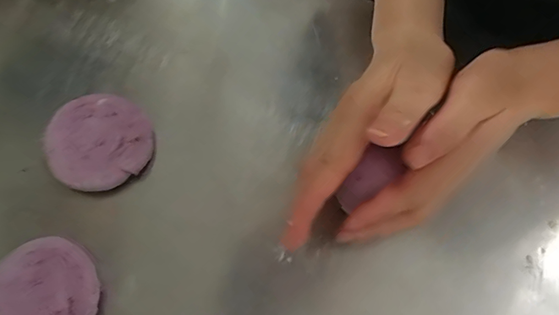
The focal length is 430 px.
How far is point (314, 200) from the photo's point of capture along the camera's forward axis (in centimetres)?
25.4

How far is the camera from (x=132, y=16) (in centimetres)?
37.2

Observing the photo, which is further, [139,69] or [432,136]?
[139,69]

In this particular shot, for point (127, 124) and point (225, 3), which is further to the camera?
point (225, 3)

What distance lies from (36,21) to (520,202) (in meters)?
0.41

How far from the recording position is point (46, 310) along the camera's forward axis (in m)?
0.27

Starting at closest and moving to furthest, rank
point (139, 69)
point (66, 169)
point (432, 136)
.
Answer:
point (432, 136), point (66, 169), point (139, 69)

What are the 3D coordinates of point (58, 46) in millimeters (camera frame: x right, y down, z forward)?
(-185, -93, 359)

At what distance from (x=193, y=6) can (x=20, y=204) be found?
21.1 cm

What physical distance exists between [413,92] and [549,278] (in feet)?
0.59

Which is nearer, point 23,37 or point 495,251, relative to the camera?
point 495,251

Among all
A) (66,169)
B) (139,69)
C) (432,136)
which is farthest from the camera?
(139,69)

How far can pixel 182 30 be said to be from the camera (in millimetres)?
371

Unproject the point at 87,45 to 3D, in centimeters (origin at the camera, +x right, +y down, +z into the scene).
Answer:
(-16.1, -9.3, 36.1)

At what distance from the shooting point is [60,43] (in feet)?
1.18

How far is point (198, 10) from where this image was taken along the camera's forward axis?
37.6 centimetres

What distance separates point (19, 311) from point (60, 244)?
4.6 centimetres

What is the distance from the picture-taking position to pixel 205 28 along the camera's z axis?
373 mm

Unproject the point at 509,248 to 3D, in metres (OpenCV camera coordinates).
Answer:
(0.166, 0.065, 0.310)

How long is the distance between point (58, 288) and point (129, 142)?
0.354 feet

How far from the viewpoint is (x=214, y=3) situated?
379 mm

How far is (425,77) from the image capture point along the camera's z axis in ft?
0.78

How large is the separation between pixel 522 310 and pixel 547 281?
0.093ft
